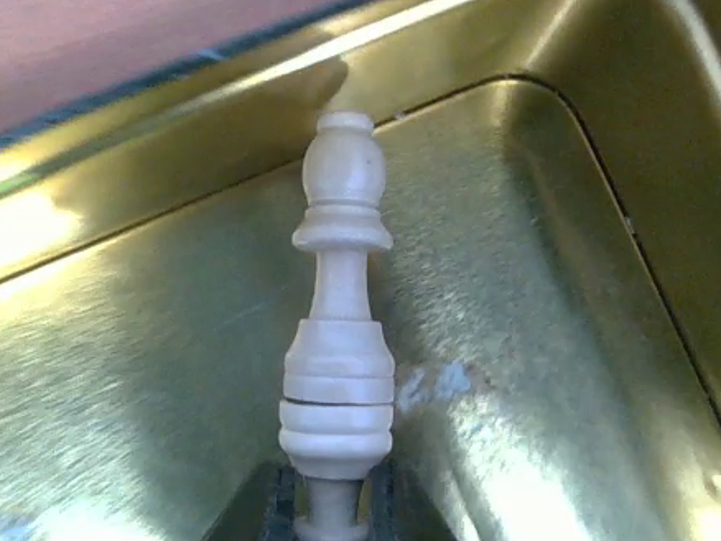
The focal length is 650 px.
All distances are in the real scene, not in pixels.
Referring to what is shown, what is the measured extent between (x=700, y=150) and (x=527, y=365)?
46 mm

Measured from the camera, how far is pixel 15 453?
11.4 centimetres

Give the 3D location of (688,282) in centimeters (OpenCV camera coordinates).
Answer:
(5.4, 0.2, 10.8)

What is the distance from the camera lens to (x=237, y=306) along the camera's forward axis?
119 mm

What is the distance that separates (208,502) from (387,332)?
44 millimetres

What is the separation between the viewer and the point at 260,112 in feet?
0.296

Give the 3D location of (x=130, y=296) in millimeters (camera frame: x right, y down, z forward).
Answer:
(-43, 5, 118)

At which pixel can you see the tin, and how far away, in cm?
[130,148], 8.3 cm

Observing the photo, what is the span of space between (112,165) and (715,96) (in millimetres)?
79

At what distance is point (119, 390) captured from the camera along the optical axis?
0.116 metres

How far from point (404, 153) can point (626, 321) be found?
5.1 cm

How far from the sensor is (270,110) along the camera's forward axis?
9.1cm

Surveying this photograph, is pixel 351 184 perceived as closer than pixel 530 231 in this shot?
Yes

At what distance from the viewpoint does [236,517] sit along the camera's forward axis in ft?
0.236

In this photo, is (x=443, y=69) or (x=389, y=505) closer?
(x=389, y=505)

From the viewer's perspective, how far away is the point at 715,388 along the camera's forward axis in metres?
0.114

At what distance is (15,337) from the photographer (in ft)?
0.382
